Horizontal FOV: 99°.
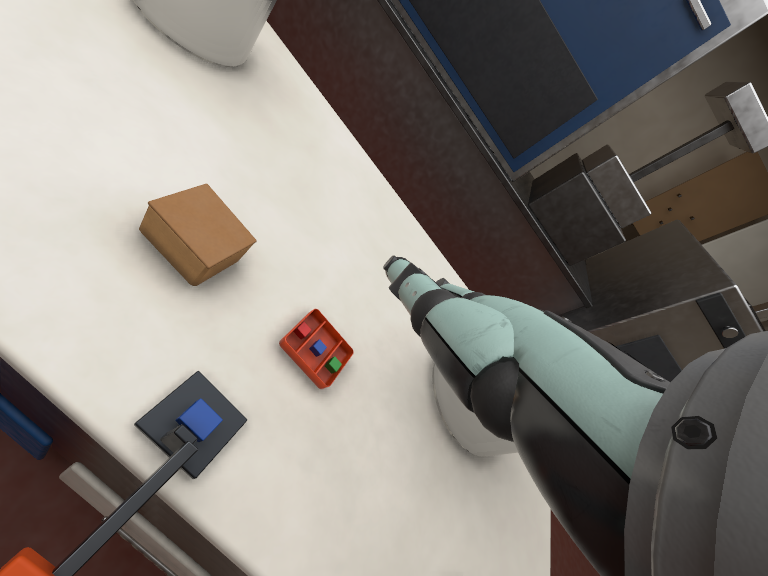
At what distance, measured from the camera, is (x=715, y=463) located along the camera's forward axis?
0.034 metres

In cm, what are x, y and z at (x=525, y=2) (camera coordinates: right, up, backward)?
(80.8, 163.1, -189.0)

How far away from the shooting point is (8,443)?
93.7 cm

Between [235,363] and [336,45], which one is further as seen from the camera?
[336,45]

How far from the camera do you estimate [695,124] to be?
3535 millimetres

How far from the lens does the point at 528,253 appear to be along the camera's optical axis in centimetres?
261.9

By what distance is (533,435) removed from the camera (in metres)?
0.060

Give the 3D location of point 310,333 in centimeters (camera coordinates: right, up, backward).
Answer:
(-16.6, -10.3, -74.8)

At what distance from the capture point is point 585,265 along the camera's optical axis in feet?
10.229

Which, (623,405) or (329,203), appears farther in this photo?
(329,203)

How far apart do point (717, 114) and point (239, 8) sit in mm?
2906

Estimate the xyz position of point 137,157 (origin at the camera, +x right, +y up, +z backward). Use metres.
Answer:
(-0.479, 0.254, -0.643)

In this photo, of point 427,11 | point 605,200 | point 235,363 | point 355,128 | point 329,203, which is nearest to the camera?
point 235,363

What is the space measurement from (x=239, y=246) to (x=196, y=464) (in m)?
0.363

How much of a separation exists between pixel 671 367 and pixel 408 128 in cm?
249.5

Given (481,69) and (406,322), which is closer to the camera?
(406,322)

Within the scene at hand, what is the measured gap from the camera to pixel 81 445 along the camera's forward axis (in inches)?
29.44

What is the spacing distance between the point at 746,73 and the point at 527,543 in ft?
15.640

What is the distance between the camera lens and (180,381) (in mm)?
536

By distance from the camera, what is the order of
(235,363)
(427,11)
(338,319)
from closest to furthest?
(235,363) < (338,319) < (427,11)

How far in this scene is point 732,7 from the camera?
1.623 m

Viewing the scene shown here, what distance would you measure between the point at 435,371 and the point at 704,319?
211.6 cm

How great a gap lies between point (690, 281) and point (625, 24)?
5.170 ft
